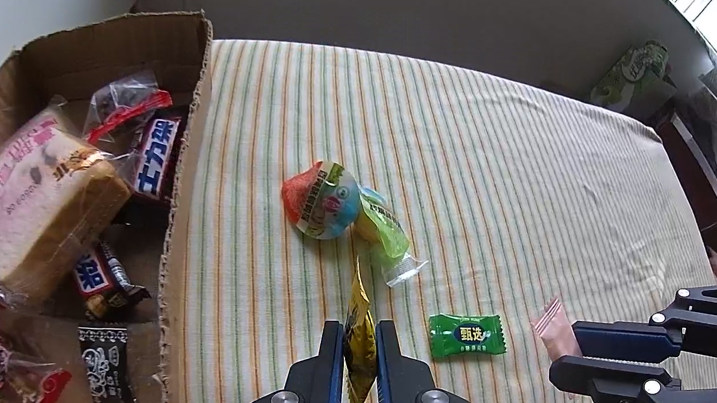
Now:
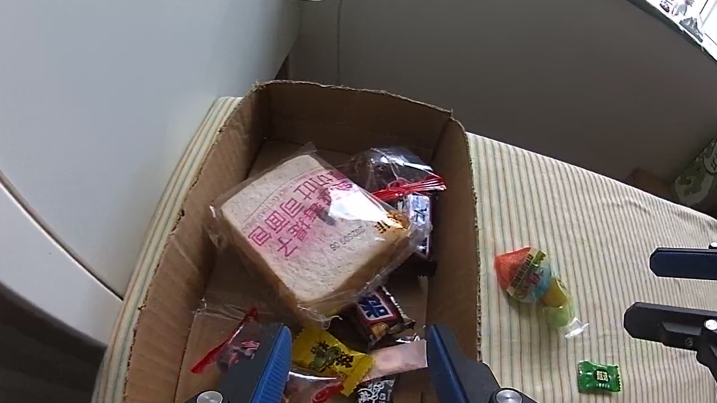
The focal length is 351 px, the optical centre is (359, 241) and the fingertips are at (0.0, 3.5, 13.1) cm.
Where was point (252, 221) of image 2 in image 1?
out of view
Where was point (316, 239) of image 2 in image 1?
[17, 204]
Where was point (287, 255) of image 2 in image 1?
out of view
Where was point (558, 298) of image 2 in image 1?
[375, 230]
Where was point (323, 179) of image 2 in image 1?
[31, 134]
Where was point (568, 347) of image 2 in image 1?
[409, 297]
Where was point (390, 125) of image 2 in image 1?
[144, 50]
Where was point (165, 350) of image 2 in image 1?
out of view
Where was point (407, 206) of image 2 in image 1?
[145, 139]
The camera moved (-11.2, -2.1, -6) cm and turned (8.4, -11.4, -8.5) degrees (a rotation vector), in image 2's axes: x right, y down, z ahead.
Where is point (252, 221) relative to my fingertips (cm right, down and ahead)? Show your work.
Same point in image 1: out of view, so can't triangulate
Estimated depth ≈ 20.5 cm
Right of the camera ≈ -6.4 cm
Down from the camera ≈ -1.2 cm
From the fingertips = (right, down, depth) - fingertips = (-6.4, -1.2, 20.5) - (0.0, 3.5, 13.1) = (-6.4, -4.7, 7.4) cm
Between the fingers? no
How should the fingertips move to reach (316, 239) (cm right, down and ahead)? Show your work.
Same point in image 1: (17, 204)
Lens distortion: too large to triangulate
Estimated depth ≈ 19.7 cm
Right of the camera = (x - centre x) · depth / focal length = (316 - 359) · 19.7 / 351 = -2.4 cm
Down from the camera = (y - centre y) · depth / focal length = (239 - 241) · 19.7 / 351 = -0.1 cm
From the fingertips = (right, down, depth) - fingertips = (-2.4, -0.1, 19.7) - (0.0, 3.5, 13.1) = (-2.4, -3.6, 6.6) cm
Between the fingers? no
